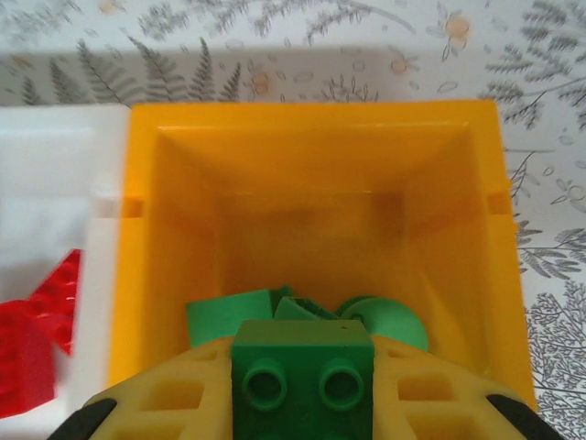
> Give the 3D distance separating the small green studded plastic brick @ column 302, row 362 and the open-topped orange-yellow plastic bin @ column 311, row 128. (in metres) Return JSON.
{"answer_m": 0.072}
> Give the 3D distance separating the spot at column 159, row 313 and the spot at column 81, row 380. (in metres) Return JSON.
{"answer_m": 0.027}
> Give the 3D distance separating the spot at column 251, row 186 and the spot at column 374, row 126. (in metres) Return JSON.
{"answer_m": 0.071}
